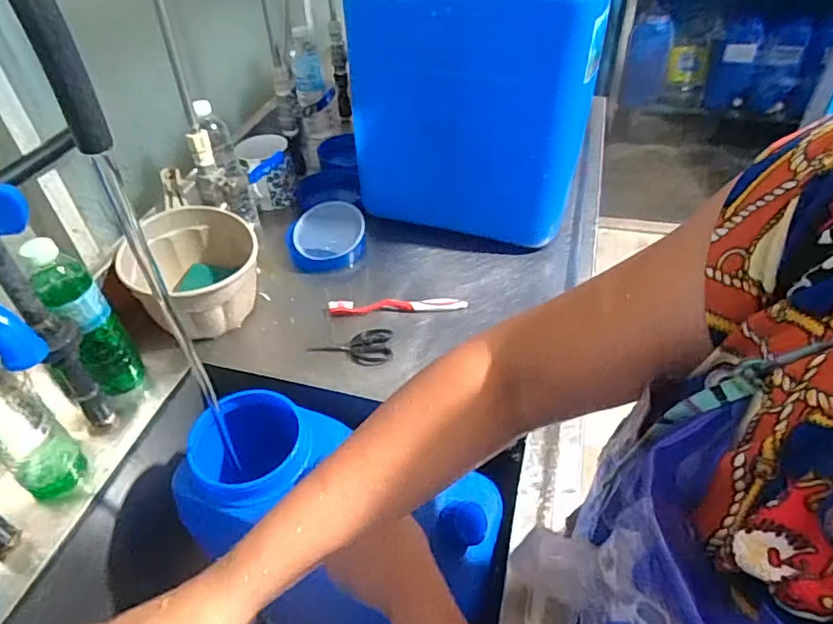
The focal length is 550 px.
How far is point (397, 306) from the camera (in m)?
0.75
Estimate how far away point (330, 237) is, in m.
0.84
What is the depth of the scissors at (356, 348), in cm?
70.1
